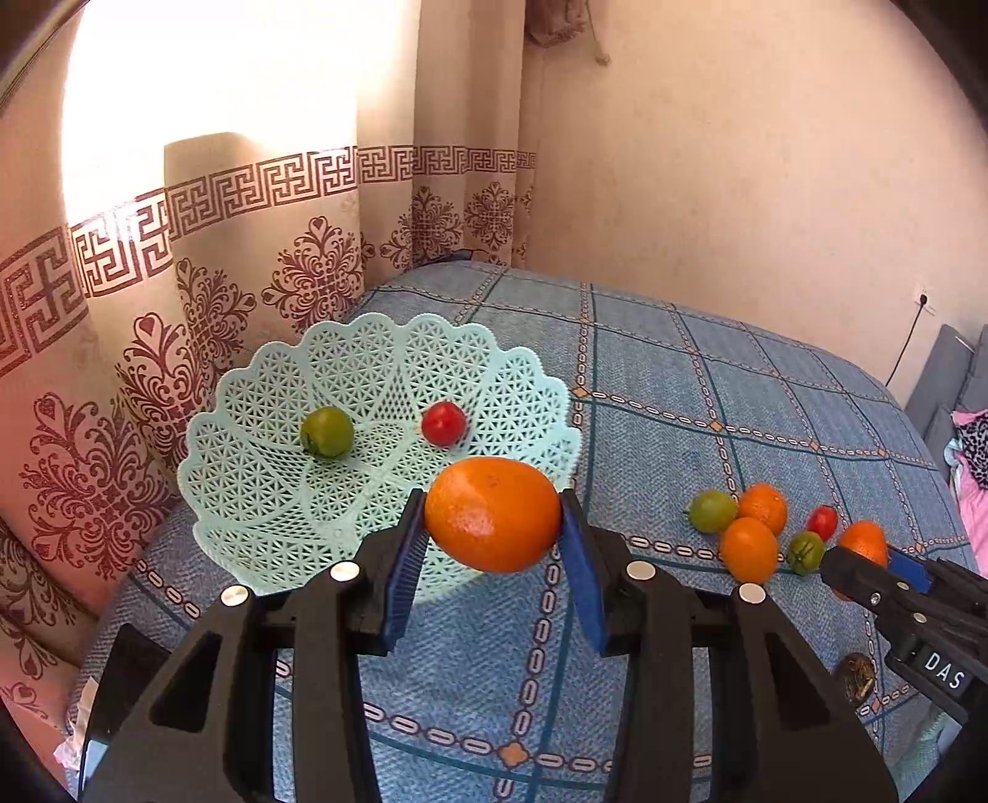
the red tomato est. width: 0.03 metres.
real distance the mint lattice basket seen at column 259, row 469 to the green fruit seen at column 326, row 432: 0.05 metres.
